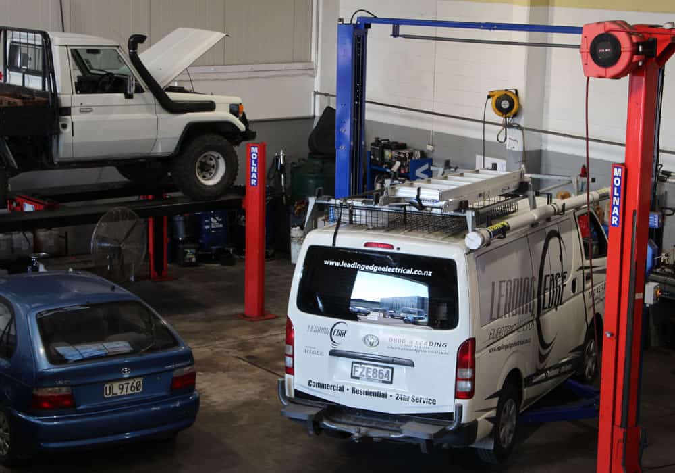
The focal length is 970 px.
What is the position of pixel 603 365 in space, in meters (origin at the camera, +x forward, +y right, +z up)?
(7.09, 1.95, -0.94)

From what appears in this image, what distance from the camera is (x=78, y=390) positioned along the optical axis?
718cm

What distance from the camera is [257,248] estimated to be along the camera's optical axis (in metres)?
12.9

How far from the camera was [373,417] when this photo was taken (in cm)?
743

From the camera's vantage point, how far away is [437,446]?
8.23 m

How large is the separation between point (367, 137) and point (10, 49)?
7.82 m

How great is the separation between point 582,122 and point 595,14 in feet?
5.12

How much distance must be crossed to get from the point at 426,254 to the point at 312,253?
0.96 metres

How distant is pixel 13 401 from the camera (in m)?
7.26

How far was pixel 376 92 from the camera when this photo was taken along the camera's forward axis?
17578 mm

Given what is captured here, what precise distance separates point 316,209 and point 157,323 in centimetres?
162

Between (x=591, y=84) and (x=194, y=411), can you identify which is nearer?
(x=194, y=411)

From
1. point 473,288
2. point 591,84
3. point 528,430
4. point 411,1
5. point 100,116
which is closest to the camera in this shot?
point 473,288

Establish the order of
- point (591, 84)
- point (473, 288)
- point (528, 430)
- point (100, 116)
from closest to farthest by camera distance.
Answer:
1. point (473, 288)
2. point (528, 430)
3. point (100, 116)
4. point (591, 84)

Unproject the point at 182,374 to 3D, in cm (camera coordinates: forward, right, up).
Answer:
(775, -124, -110)

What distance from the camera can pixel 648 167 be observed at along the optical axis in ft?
22.6

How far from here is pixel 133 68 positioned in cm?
1139

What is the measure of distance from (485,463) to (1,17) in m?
10.8

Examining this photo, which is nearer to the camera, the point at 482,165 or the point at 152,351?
the point at 152,351

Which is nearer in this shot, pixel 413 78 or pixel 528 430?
pixel 528 430

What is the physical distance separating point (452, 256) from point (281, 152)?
37.6 ft

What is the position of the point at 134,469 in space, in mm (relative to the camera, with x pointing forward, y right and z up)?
(7887, -1654, -1896)

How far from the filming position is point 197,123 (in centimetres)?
1212
